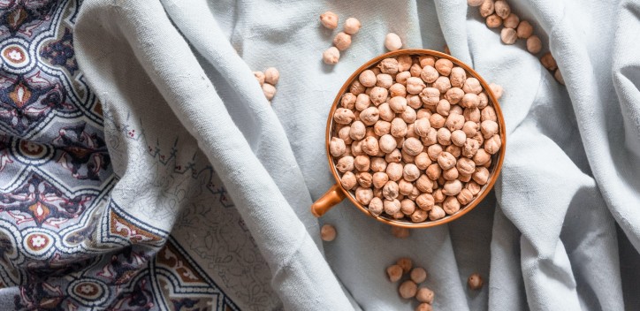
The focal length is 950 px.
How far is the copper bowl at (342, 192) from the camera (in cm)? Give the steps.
Endpoints: (325, 138), (506, 138)
Physical span ≈ 8.7 cm
Span in pixels = 506 − 325 = 181 px
Distance from the camera = focal length × physical span ÷ span in pixels = 950 × 8.7 ÷ 181 = 45.7 cm
